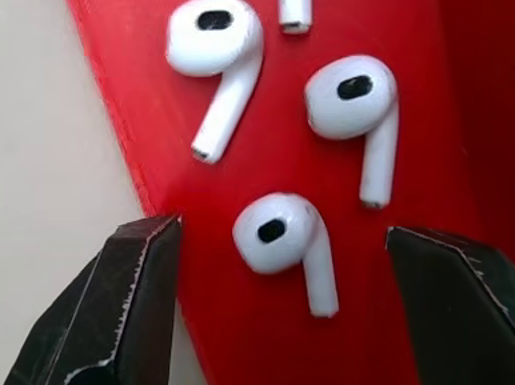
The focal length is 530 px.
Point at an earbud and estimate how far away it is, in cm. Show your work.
Pixel: (351, 97)
Opposite edges: (315, 131), (396, 131)
Apparent size = 396 - 315 = 81 px
True size: about 1.5 cm
Depth = focal length * true size / apparent size = 530 * 1.5 / 81 = 9.8 cm
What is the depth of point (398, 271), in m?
0.103
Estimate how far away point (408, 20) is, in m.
0.100
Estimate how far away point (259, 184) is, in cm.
10.3
